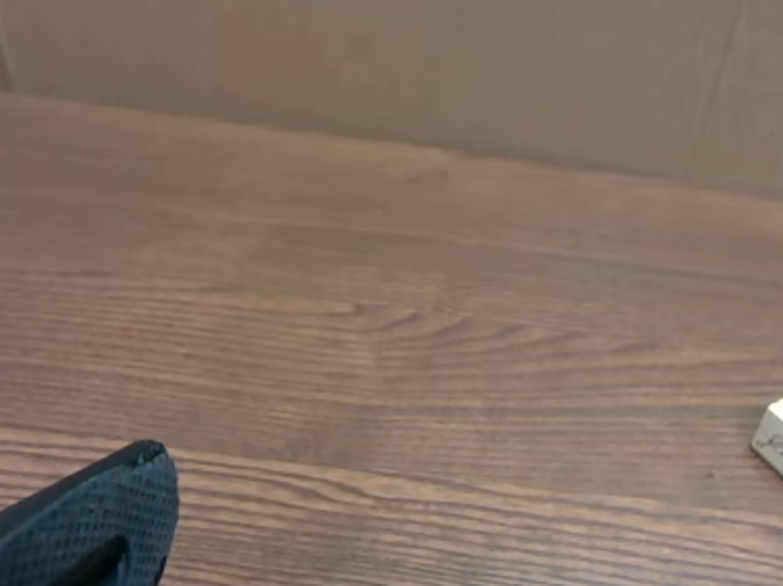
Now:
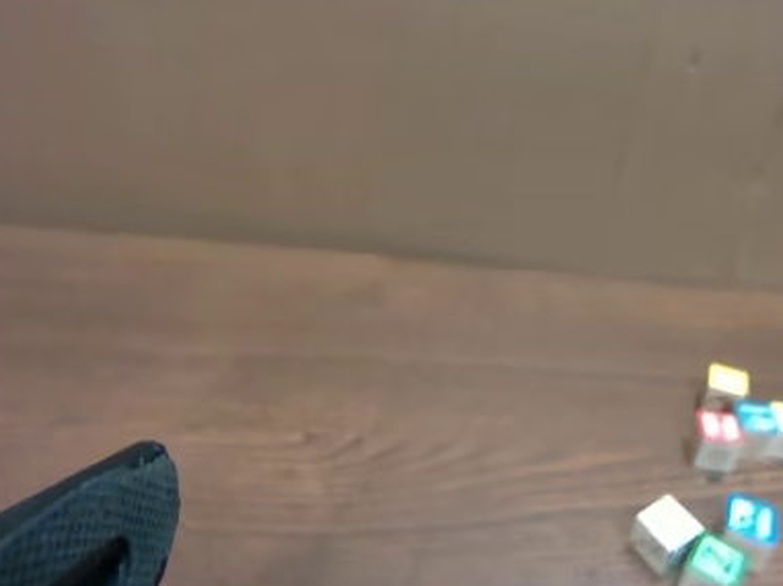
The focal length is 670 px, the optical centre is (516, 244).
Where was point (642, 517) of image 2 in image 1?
[774, 409]
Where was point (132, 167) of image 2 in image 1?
[177, 36]
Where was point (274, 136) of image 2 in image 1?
[332, 1]
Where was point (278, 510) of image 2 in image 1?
[319, 378]
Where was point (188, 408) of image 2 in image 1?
[221, 270]
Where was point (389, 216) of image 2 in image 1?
[456, 103]
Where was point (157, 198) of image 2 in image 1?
[203, 74]
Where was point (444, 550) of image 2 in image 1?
[521, 435]
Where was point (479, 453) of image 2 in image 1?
[561, 339]
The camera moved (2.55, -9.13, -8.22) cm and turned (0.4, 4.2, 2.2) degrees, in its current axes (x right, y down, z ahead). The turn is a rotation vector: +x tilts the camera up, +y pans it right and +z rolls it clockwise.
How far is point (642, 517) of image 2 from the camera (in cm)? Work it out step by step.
In image 1: (774, 409)
Lens distortion: small
Without the rotation = (774, 409) rotated by (-0.4, -4.2, -2.2) degrees = (725, 401)
Parallax in y = 401 - 517 = -116 px
Pixels from centre = 401 - 244 = 157 px
Depth = (focal length * move down - pixels from centre * move ahead) / parallax = (670 * (-9.13) - 157 * (-8.22)) / (-116) = (-6117.1 - (-1290.54)) / (-116) = -4826.56 / (-116) = 41.6 cm
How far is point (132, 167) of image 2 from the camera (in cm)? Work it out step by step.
In image 1: (177, 36)
Lens distortion: small
Without the rotation = (177, 36) rotated by (-0.4, -4.2, -2.2) degrees = (106, 47)
Parallax in y = 47 - 167 = -120 px
Pixels from centre = 47 - 244 = -197 px
Depth = (focal length * move down - pixels from centre * move ahead) / parallax = (670 * (-9.13) - (-197) * (-8.22)) / (-120) = (-6117.1 - 1619.34) / (-120) = -7736.44 / (-120) = 64.5 cm
